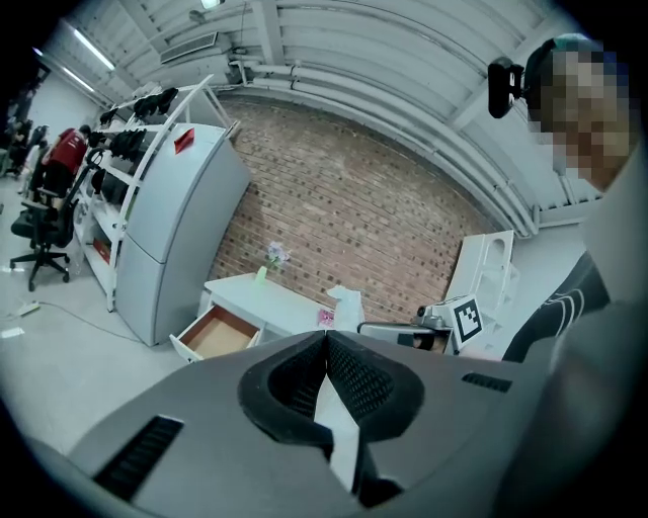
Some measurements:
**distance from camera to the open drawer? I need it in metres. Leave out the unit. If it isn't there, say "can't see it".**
0.70

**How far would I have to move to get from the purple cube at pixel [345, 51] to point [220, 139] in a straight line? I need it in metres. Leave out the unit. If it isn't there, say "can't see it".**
can't see it

